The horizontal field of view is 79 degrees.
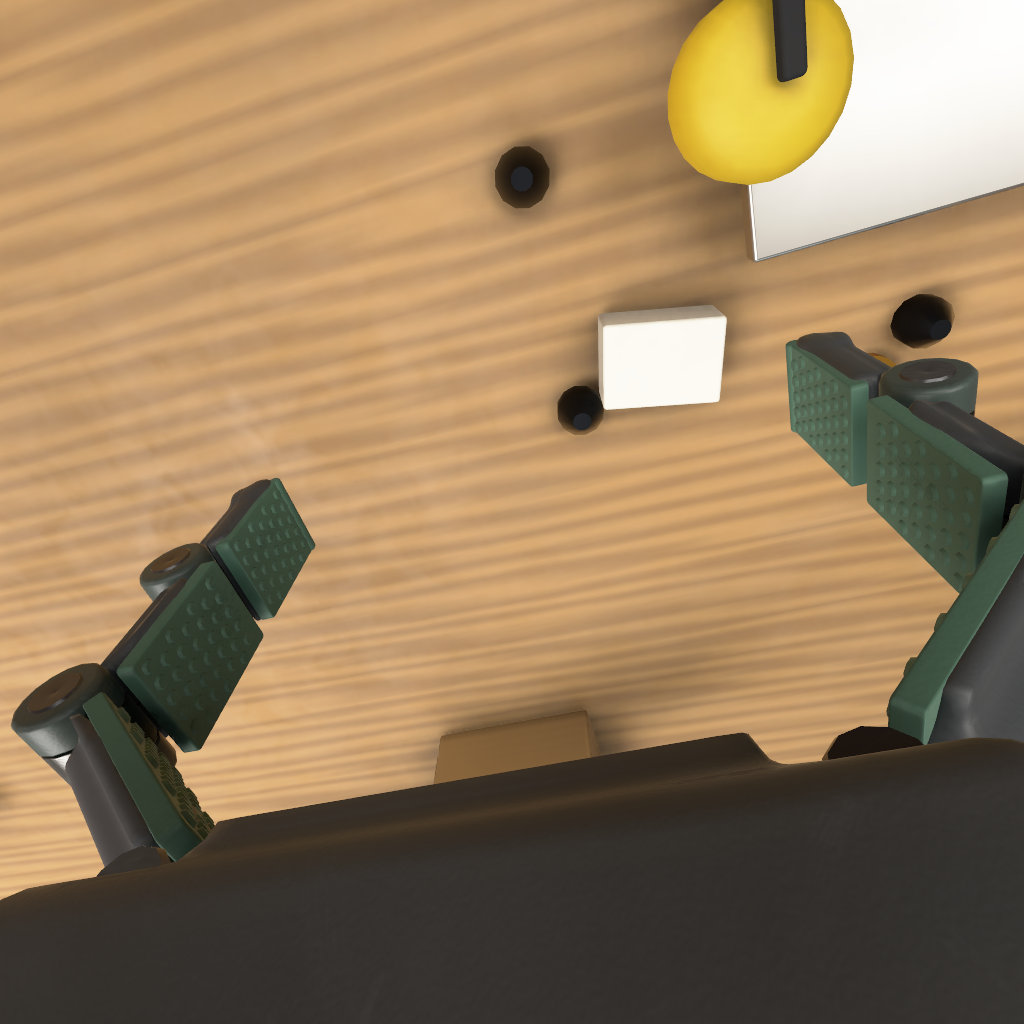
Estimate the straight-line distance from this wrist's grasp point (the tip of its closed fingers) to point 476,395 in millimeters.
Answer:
188

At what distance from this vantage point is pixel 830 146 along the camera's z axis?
249 mm

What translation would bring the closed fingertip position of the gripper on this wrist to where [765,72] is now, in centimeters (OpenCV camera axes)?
(7.9, -12.9, 3.4)

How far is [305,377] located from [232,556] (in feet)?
0.731

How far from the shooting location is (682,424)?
0.355 m

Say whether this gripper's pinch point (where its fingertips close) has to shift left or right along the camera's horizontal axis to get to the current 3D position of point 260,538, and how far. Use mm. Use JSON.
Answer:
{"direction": "left", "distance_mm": 69}

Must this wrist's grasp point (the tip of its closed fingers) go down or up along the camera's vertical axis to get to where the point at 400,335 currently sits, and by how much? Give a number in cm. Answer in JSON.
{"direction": "up", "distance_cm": 7.9}

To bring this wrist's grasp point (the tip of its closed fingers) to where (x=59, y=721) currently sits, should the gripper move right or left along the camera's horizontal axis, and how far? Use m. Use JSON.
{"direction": "left", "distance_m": 0.081}

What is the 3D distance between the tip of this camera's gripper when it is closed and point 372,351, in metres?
0.201

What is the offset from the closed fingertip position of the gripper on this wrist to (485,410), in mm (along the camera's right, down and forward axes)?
(-19, -42, 184)

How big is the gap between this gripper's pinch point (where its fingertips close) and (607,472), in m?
0.209

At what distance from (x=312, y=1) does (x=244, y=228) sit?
0.332ft

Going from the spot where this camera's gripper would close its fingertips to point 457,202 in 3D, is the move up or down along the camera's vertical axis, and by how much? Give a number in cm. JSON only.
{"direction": "up", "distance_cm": 13.4}

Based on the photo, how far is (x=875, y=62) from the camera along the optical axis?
235 mm

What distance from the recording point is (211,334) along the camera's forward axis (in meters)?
0.336

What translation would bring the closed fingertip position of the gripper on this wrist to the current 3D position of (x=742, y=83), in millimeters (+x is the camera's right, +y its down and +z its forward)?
(73, -126, 36)

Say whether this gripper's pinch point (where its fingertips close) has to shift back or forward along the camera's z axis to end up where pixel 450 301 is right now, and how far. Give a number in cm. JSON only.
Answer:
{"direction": "forward", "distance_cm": 15.4}

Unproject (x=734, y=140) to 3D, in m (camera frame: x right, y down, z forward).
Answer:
(0.078, -0.130, 0.215)

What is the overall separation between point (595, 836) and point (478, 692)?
443 millimetres

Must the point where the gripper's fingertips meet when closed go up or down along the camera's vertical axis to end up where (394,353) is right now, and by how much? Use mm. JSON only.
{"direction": "up", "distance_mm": 71}
